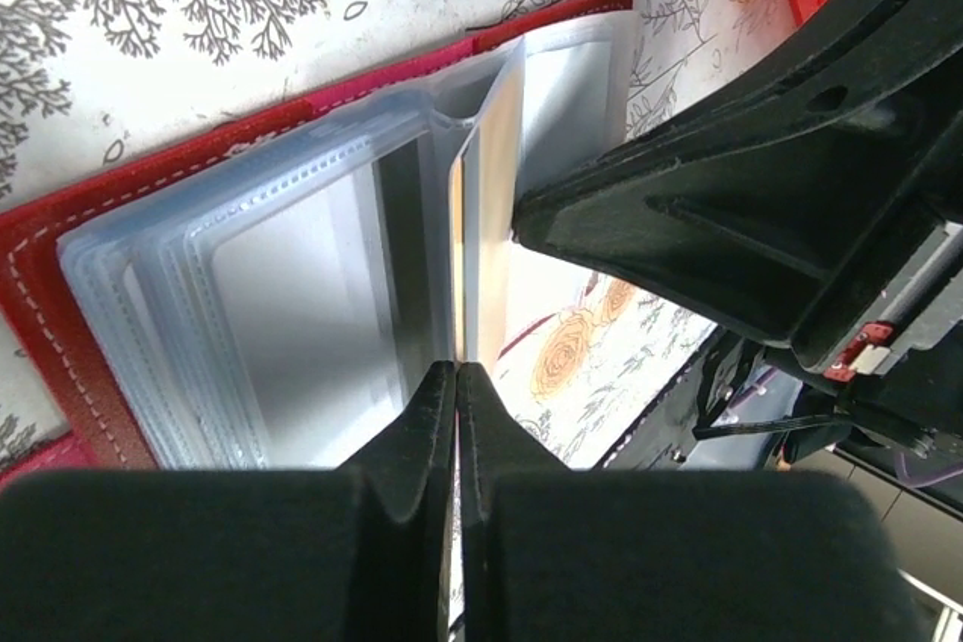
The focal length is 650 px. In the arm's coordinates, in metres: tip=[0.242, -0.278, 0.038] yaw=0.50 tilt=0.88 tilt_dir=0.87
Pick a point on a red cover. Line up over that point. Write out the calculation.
Red cover: at (14, 241)
Where the gripper would land: (411, 338)
Error right in the image: about -0.067 m
Error up in the image: about 0.053 m
Image right, in the arm's axes = (cos(yaw), sin(yaw)) = (cos(0.50), sin(0.50)) = (0.878, 0.479)
Image up, in the arm's axes = (-sin(yaw), cos(yaw)) = (-0.479, 0.878)
Move = error right * image right + error up * image up = -0.067 * (0.878, 0.479) + 0.053 * (-0.479, 0.878) = (-0.084, 0.014) m
New position = tip + move = (0.242, -0.278) + (-0.084, 0.014) = (0.158, -0.264) m
Distance to move = sqrt((-0.084)^2 + 0.014^2) = 0.085 m
Lined up before moving (within 0.02 m)? 0.085 >= 0.02, so no
